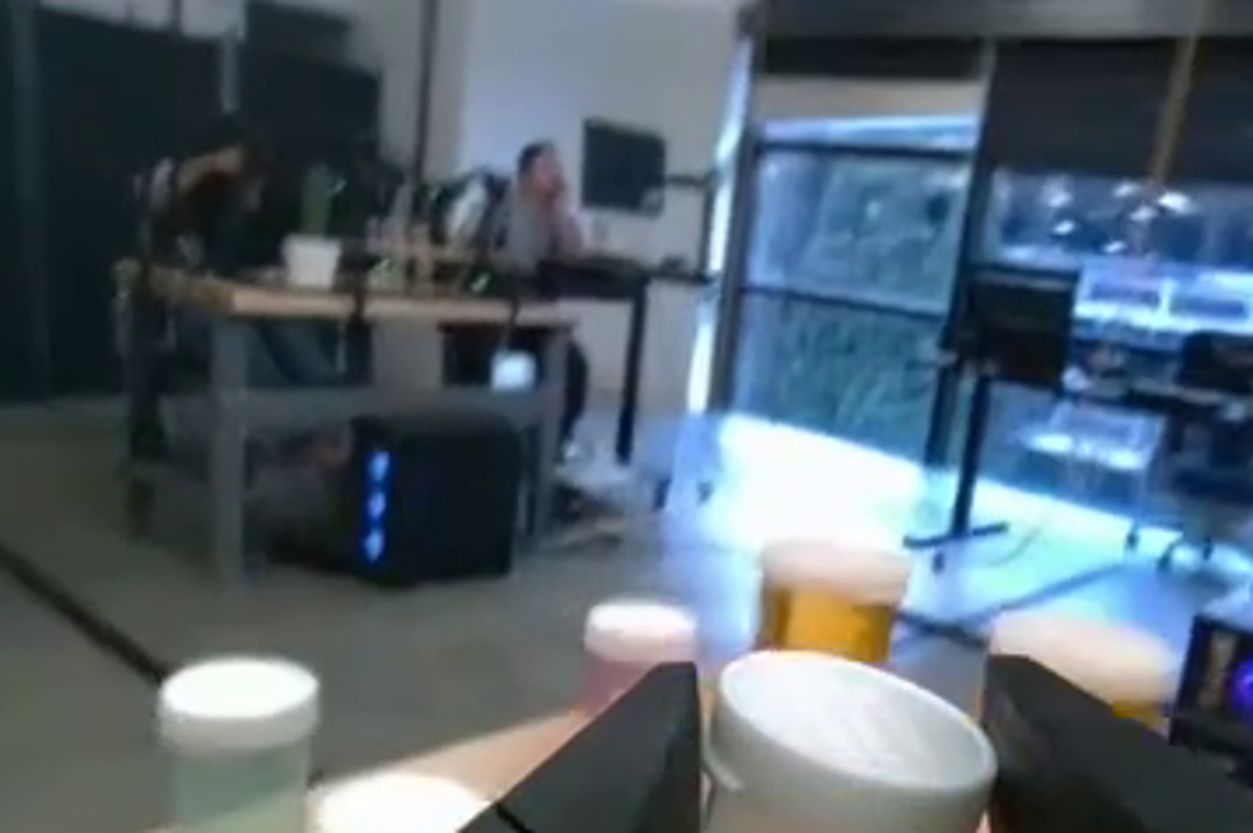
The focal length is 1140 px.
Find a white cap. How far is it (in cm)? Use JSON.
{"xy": [834, 740], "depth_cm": 9.8}
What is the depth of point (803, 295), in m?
5.076
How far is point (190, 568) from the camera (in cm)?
318.5
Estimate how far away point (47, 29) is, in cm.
353.9
